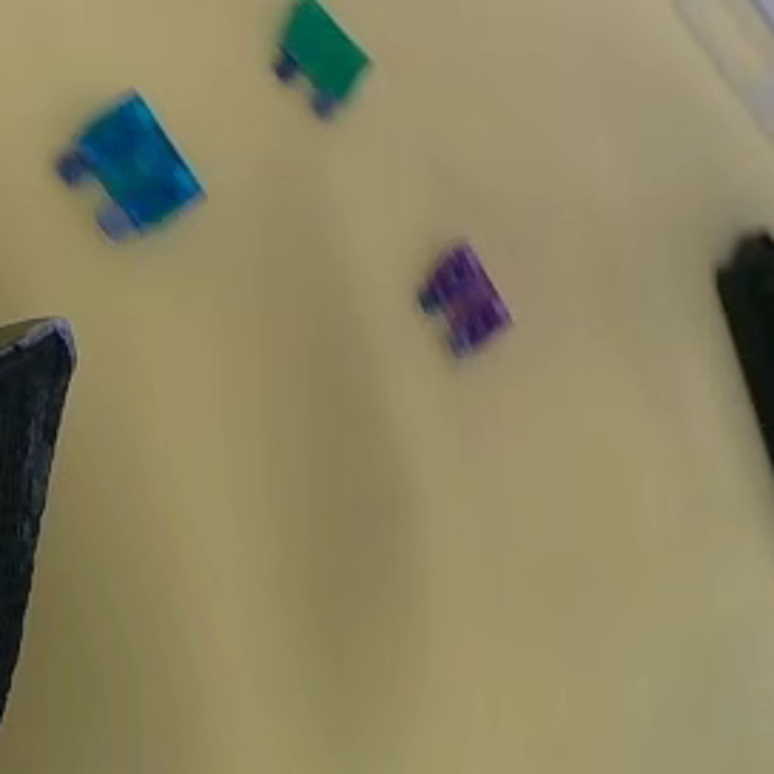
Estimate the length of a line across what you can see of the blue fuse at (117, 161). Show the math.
Real size ≈ 1.8 cm
Edges: (91, 122), (160, 223)
Size in the image = √((160 - 91)² + (223 - 122)²) = 122 px
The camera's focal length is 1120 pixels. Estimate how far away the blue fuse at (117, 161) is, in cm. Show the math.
Depth = focal length × real size / size in the image = 1120 × 1.8 / 122 = 16.5 cm
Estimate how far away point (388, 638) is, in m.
0.174
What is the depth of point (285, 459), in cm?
17.3
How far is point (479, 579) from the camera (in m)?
0.194
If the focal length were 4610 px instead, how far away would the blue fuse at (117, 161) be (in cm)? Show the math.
Depth = focal length × real size / size in the image = 4610 × 1.8 / 122 = 68.0 cm
